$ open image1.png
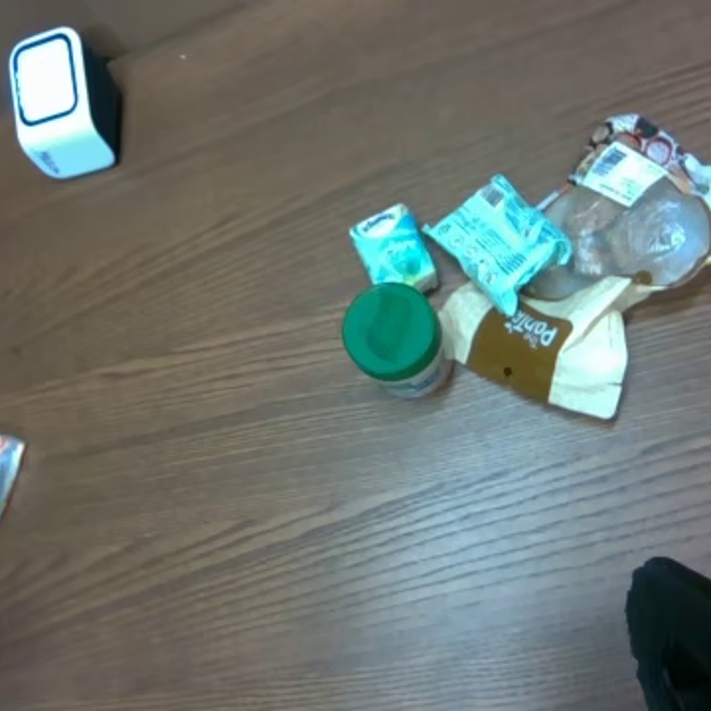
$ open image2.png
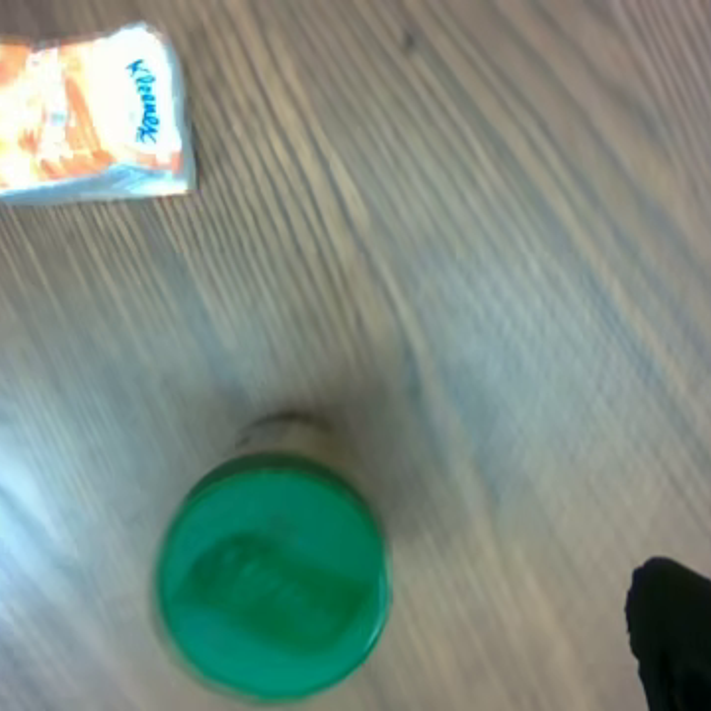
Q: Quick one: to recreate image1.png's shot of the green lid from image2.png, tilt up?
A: No
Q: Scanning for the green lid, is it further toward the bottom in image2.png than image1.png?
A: Yes
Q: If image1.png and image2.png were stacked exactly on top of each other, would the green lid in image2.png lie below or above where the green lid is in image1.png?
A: Below
